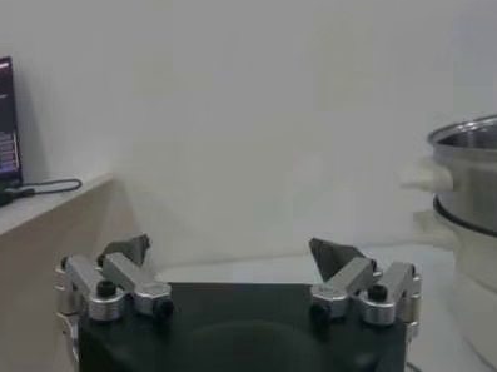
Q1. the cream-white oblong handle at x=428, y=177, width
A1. 4.5 cm

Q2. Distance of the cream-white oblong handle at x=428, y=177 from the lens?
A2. 39.8 cm

